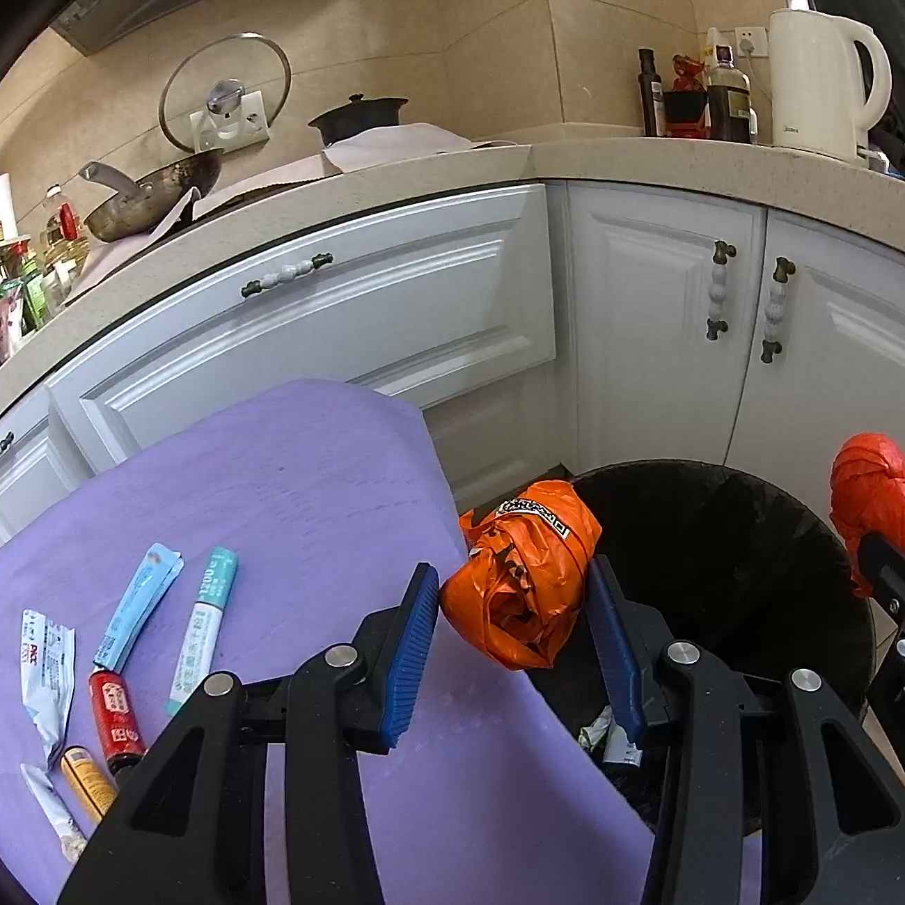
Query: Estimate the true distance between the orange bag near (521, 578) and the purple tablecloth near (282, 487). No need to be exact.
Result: 19 centimetres
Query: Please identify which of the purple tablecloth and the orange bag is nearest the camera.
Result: the orange bag
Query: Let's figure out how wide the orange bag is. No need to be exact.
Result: 3 centimetres
